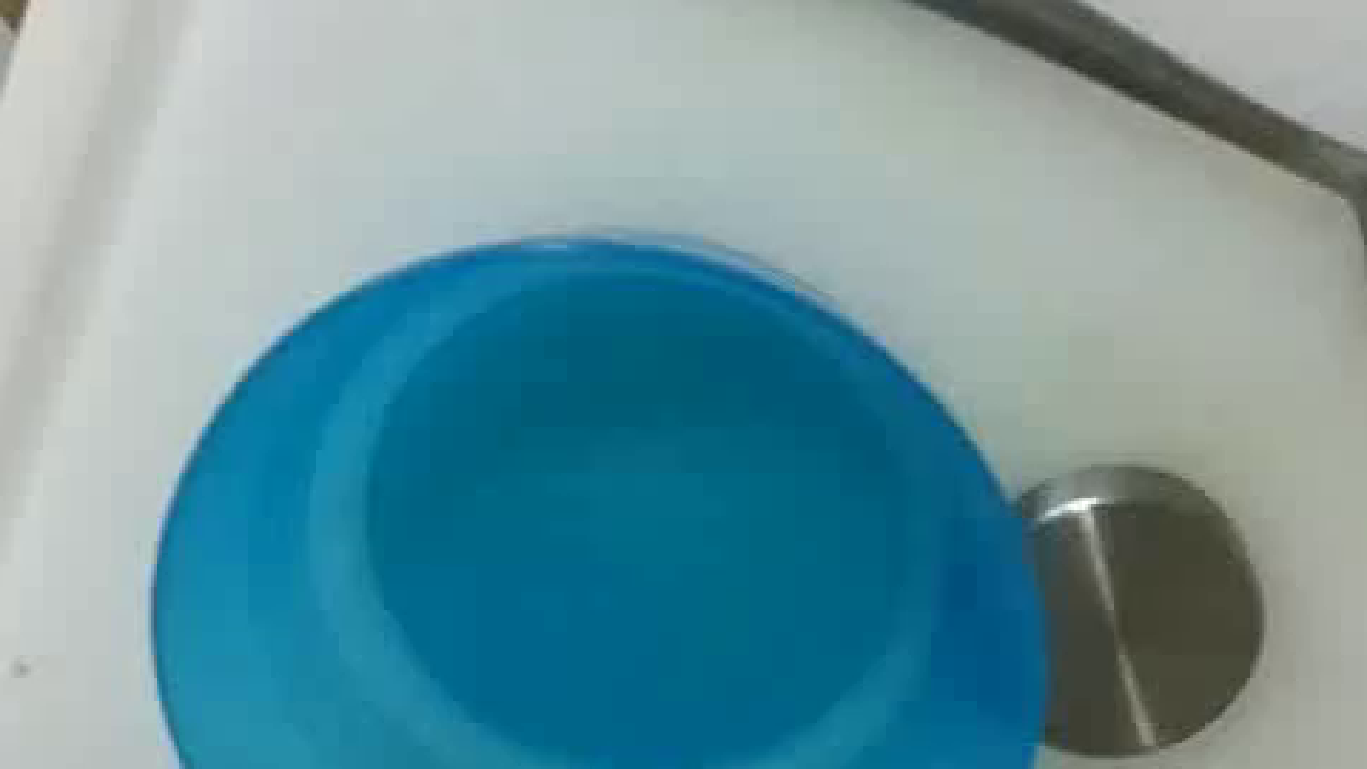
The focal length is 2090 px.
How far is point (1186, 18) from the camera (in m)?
0.285
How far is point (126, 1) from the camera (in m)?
0.286
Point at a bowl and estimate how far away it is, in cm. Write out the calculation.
Location: (593, 528)
Edge pixels: (157, 561), (1043, 687)
Size in pixels = √((1043 - 157)² + (687 - 561)²) = 895 px
Real size ≈ 12.8 cm
Depth = focal length × real size / size in pixels = 2090 × 12.8 / 895 = 29.9 cm
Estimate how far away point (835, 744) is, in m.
0.332
